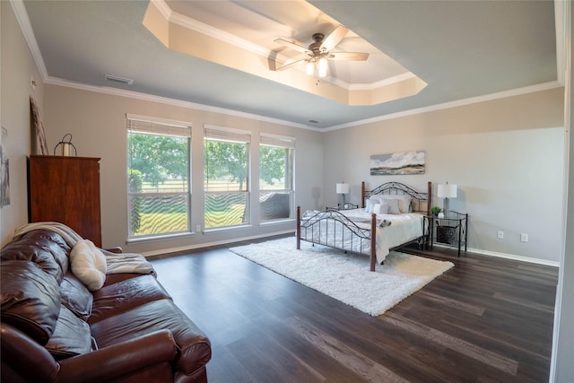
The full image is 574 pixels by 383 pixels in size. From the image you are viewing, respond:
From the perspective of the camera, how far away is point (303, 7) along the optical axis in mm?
2748

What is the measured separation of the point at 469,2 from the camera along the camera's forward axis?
2.19 meters

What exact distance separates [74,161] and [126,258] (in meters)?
1.21

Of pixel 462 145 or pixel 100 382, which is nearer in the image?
pixel 100 382

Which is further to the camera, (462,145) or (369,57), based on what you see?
(462,145)

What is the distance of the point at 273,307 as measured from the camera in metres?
2.73

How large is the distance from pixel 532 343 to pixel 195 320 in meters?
2.87

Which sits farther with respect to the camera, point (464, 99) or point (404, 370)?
point (464, 99)

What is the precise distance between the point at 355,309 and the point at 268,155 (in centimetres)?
432

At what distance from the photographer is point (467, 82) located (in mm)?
3918

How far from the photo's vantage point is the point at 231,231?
5.57 meters

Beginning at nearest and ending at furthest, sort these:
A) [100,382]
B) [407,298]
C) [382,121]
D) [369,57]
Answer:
[100,382]
[407,298]
[369,57]
[382,121]

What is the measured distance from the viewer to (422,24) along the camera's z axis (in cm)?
252

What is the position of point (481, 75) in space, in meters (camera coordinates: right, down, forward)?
(2.76, -1.64, 3.70)

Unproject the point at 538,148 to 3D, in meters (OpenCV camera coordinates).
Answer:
(3.92, -0.67, 4.05)

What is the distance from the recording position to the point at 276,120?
20.4 feet

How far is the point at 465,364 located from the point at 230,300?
2.16 meters

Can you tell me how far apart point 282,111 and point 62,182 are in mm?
3932

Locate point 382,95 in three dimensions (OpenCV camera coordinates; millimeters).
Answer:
(1783, -1791, 4863)

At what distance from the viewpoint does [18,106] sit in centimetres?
234

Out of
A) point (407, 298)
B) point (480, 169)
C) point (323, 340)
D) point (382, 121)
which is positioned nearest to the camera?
point (323, 340)

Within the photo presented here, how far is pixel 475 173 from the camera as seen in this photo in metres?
4.65

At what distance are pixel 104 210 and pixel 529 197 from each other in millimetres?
6777
